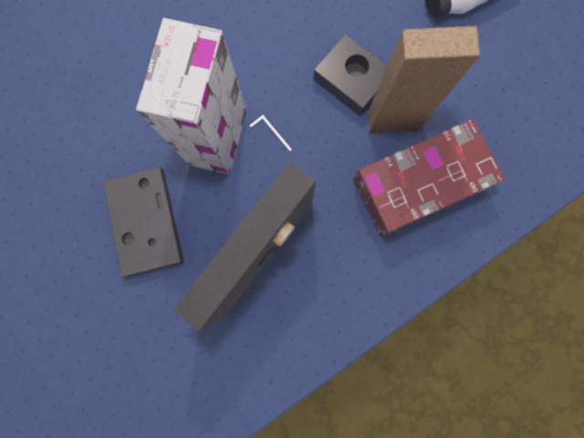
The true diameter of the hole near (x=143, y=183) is 1.2 centimetres.
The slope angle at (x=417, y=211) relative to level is 0°.
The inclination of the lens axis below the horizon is 82°.
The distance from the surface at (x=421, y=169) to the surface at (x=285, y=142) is 14.9 centimetres.
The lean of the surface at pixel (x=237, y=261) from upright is 90°.
